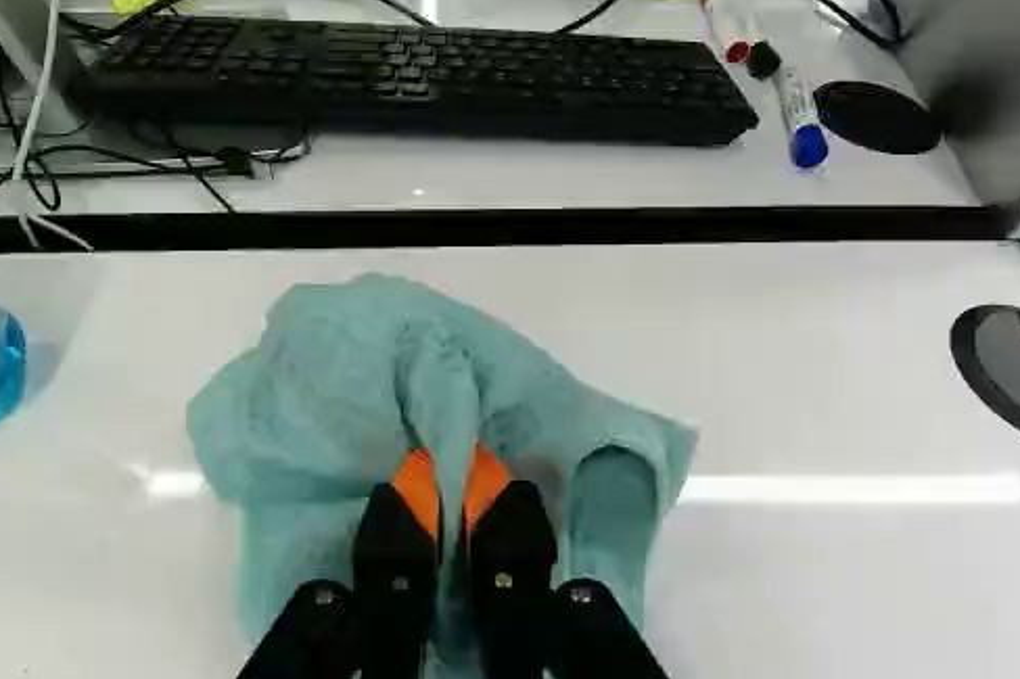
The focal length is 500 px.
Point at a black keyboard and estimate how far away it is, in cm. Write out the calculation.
Position in the image: (477, 82)
Edge pixels: (99, 64), (740, 95)
Apparent size = √((740 − 99)² + (95 − 64)²) = 642 px
Physical size ≈ 42.2 cm
Depth = focal length × physical size / apparent size = 500 × 42.2 / 642 = 32.9 cm
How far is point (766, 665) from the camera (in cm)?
18.1
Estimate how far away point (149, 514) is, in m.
0.210
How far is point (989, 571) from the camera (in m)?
0.198
